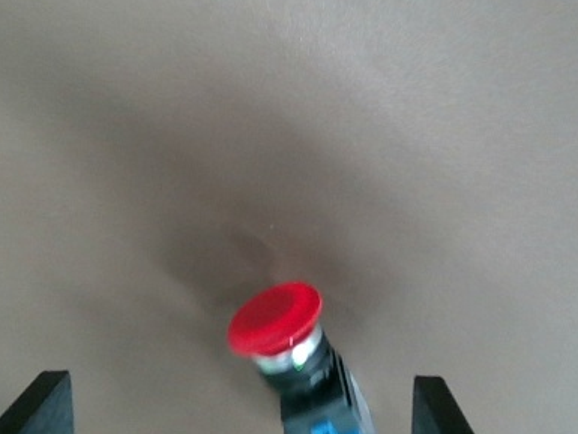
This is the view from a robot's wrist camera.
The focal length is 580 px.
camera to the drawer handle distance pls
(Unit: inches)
I don't see the drawer handle anywhere in the frame.
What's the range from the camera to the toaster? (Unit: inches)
No toaster in view, so I can't say.
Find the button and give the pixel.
x=301, y=386
